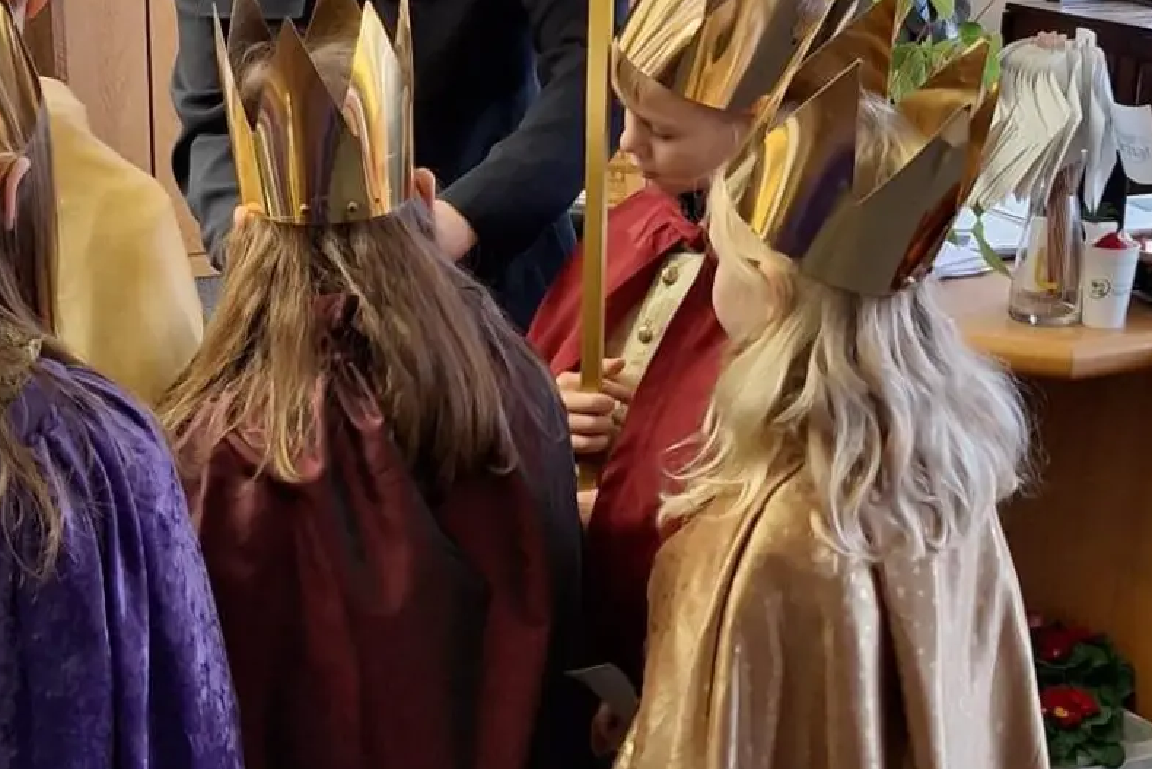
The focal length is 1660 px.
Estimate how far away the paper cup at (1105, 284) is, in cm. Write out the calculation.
Opposite edges: (1106, 244), (1101, 329)
Actual size ~ 10.7 cm
Apparent size = sqrt((1106 - 1101)**2 + (329 - 244)**2) = 85 px
Distance from the camera = focal length * actual size / apparent size = 1660 * 10.7 / 85 = 209.0 cm
